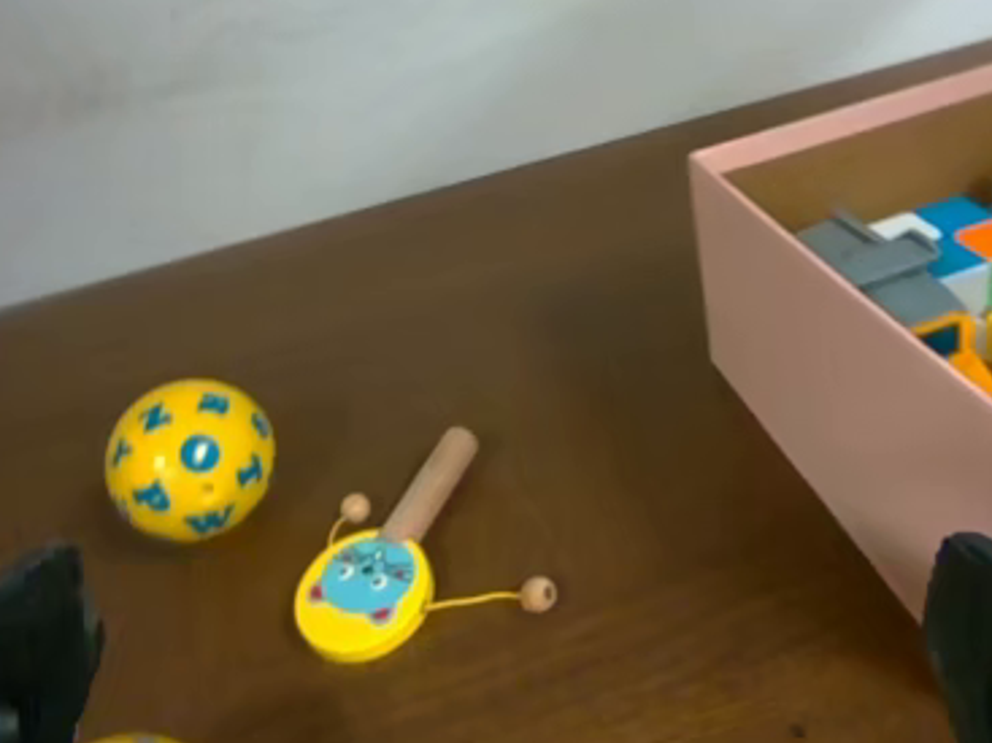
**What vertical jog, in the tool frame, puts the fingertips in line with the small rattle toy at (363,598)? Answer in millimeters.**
Go 167 millimeters down.

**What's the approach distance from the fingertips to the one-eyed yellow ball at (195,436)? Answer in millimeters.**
About 203 millimeters along the axis.

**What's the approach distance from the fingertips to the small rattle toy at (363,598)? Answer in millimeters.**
About 156 millimeters along the axis.

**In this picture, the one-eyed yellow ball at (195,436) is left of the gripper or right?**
Left for the one-eyed yellow ball at (195,436).

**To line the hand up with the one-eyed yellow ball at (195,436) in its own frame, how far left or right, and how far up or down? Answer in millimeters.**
Go 122 millimeters left and 133 millimeters down.

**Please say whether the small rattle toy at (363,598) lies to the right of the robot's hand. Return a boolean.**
false

